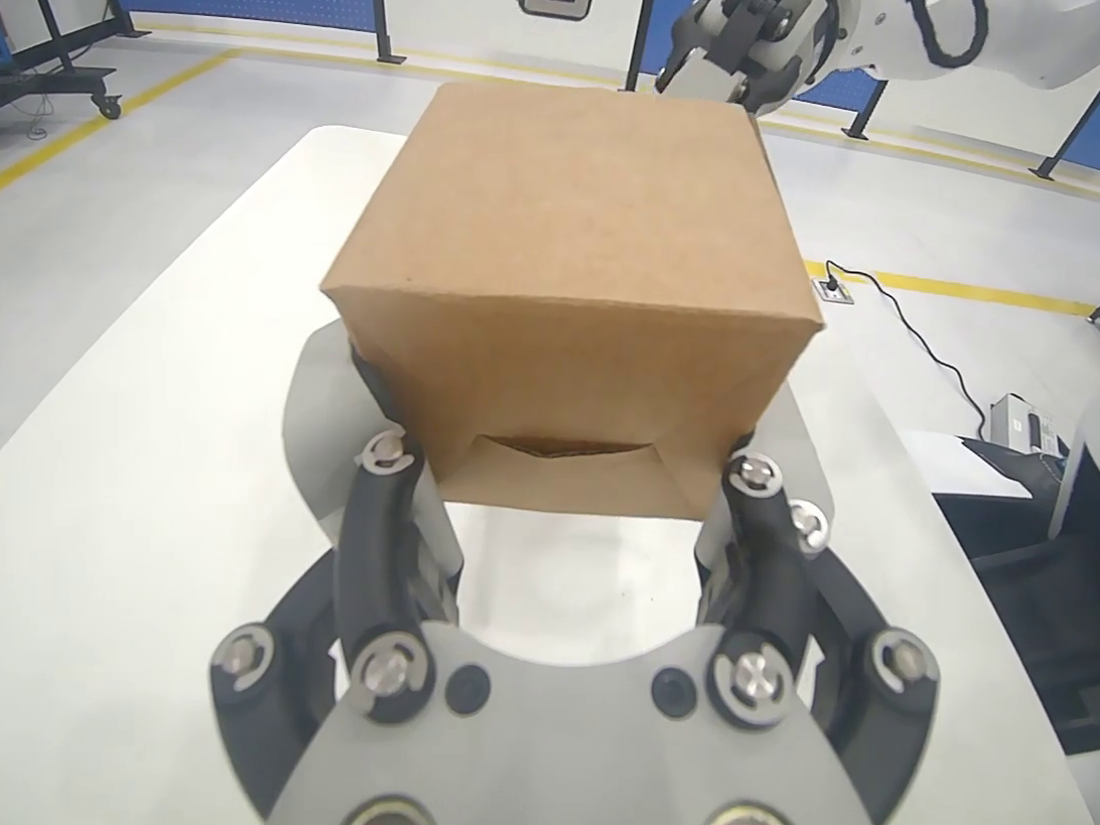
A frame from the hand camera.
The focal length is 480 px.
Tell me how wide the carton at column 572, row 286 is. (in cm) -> approx. 8.0 cm
